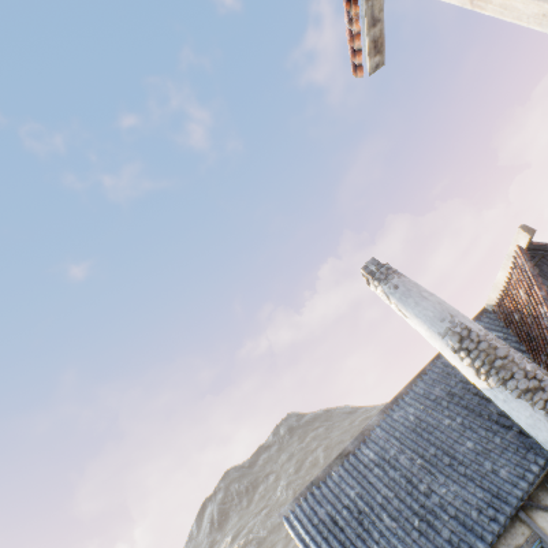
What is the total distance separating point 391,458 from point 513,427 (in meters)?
2.69

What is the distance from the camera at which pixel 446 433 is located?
9868 millimetres

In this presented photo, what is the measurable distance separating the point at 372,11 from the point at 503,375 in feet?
23.0

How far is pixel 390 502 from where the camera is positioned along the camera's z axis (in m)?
9.32

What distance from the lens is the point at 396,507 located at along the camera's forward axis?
914 centimetres

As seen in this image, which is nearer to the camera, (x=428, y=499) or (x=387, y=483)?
(x=428, y=499)

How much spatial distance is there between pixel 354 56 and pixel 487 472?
26.4 ft

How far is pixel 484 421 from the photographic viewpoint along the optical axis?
9.50 metres

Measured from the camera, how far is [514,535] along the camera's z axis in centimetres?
796

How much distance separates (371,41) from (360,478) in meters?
9.26

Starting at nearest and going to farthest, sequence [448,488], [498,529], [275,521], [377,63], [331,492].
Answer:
1. [377,63]
2. [498,529]
3. [448,488]
4. [331,492]
5. [275,521]

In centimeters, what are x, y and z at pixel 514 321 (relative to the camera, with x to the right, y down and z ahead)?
(600, 114, 1077)

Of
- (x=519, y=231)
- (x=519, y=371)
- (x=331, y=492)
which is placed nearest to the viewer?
(x=519, y=371)

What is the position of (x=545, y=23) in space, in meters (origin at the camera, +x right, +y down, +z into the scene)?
(2.09, -1.93, 3.13)

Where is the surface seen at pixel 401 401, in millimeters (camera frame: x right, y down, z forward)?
(3279, 3186, 11363)

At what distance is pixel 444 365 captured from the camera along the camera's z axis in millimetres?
11495

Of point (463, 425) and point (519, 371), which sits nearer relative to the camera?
point (519, 371)

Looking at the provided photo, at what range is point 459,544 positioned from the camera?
7809 mm

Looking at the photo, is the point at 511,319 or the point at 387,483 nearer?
the point at 387,483

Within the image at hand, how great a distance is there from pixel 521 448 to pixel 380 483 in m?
2.98

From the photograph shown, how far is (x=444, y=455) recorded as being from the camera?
9.41 metres

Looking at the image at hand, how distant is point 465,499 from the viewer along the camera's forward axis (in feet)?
27.7

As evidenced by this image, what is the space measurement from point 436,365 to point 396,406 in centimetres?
156
